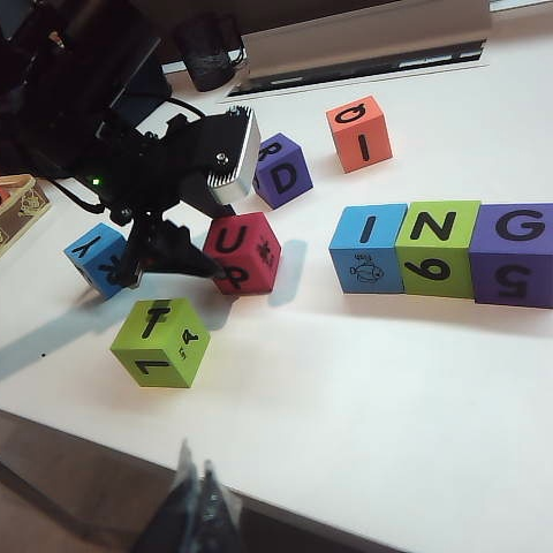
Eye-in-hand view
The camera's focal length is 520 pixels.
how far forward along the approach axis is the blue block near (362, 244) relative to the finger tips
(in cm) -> Approximately 28.3 centimeters
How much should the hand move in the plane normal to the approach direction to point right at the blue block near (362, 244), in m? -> 0.089 meters right / 0.103 meters down
